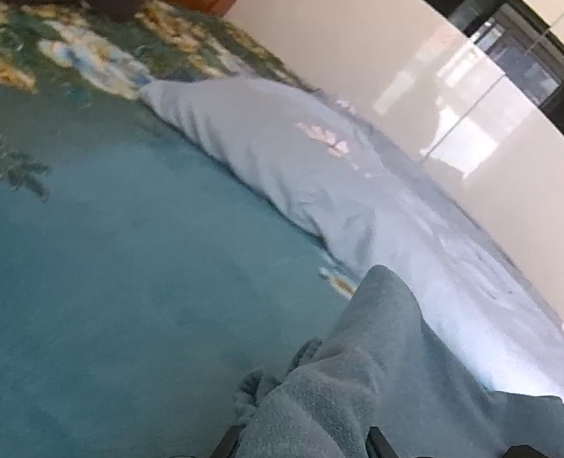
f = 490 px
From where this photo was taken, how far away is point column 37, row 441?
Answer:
Point column 37, row 441 sits 157 millimeters from the camera.
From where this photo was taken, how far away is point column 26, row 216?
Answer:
Point column 26, row 216 sits 258 millimeters from the camera.
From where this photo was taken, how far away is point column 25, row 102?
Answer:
Point column 25, row 102 sits 370 millimeters from the camera.
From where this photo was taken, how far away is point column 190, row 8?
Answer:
Point column 190, row 8 sits 1405 millimeters from the camera.
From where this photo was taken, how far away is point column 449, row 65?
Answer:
Point column 449, row 65 sits 1781 millimeters from the camera.
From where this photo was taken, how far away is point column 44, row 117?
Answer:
Point column 44, row 117 sits 372 millimeters from the camera.
